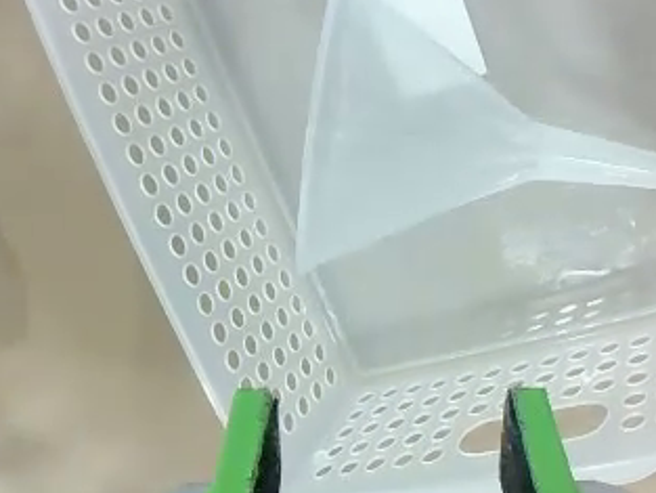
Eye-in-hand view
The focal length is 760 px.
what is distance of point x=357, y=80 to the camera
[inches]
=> approximately 11.5in
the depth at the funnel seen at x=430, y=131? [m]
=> approximately 0.288m
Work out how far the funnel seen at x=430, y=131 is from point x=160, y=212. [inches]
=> approximately 4.2in
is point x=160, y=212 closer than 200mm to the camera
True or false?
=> false
